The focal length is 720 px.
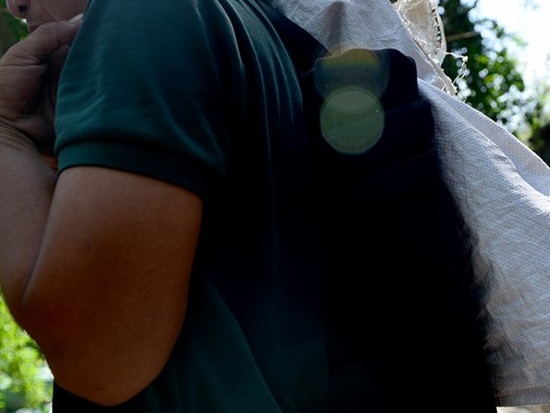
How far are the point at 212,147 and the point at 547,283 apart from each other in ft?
1.37

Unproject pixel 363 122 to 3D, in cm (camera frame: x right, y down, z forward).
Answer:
(10, -10, 85)

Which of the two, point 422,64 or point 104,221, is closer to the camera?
point 104,221

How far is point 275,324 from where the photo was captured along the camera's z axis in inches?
32.1

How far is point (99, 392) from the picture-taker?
29.5 inches

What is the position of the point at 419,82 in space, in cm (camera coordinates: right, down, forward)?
(19, -17, 94)

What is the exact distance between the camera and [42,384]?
23.4 ft

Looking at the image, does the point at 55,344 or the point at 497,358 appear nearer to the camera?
the point at 55,344

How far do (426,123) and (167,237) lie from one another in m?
0.34

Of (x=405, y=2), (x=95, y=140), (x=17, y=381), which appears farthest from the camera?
(x=17, y=381)

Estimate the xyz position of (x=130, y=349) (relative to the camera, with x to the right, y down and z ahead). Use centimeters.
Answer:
(-14, 14, 73)

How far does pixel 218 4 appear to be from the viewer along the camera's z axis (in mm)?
787

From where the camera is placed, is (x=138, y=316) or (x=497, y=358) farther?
(x=497, y=358)

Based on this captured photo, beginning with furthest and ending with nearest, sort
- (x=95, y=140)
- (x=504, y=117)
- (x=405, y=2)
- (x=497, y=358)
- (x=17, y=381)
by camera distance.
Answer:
(x=17, y=381) > (x=504, y=117) > (x=405, y=2) > (x=497, y=358) > (x=95, y=140)

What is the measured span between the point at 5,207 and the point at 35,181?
4cm

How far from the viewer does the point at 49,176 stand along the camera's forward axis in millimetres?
828

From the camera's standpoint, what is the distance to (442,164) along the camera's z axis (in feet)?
2.87

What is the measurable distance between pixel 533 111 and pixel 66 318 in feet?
36.4

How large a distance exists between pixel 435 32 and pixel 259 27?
1.54ft

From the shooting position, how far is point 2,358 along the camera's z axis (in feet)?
23.0

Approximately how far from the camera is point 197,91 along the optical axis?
707 mm

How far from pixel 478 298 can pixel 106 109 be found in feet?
1.58

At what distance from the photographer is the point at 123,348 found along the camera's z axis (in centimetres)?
73
